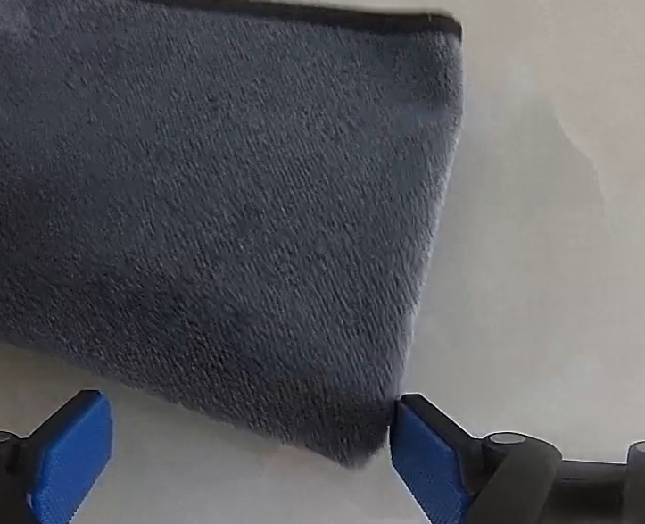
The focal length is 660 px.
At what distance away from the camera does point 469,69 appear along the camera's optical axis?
0.238 meters

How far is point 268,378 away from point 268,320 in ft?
0.046

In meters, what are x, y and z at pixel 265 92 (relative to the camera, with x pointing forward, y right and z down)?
(0.200, -0.017, -0.052)

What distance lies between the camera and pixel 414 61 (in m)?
0.204

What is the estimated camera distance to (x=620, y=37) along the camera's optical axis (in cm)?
25.4

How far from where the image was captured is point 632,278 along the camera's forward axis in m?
0.198

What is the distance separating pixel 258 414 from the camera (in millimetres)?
155

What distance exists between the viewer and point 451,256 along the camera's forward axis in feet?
0.653

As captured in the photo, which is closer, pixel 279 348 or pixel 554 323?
pixel 279 348

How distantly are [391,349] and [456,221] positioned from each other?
64 millimetres

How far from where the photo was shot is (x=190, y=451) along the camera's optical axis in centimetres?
16.8

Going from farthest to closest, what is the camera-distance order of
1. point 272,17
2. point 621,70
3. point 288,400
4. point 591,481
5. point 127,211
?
1. point 621,70
2. point 272,17
3. point 127,211
4. point 288,400
5. point 591,481

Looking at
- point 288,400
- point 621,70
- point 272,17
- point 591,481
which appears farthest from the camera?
point 621,70

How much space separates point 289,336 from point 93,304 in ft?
0.165

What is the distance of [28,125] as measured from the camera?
0.626 feet

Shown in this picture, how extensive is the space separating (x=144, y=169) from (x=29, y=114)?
48 millimetres

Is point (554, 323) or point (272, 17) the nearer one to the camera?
point (554, 323)

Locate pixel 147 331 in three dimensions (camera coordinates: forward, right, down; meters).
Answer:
(0.158, -0.042, 0.017)

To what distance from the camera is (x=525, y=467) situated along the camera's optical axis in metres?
0.088

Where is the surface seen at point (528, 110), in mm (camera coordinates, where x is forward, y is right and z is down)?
(230, 75, -54)

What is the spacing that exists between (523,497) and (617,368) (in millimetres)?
121

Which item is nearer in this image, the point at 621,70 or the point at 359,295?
the point at 359,295

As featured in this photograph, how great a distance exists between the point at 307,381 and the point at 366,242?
0.040 metres
